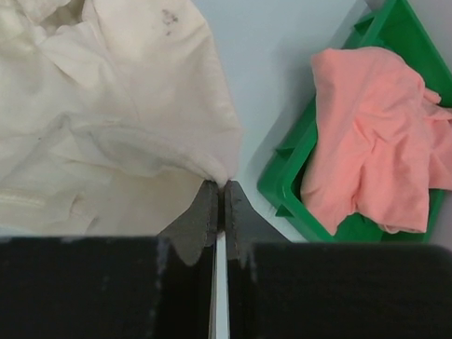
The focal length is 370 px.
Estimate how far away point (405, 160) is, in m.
0.455
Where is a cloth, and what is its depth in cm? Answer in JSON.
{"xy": [390, 145], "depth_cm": 46.4}
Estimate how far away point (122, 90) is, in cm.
31.3
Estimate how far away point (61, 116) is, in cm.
27.9
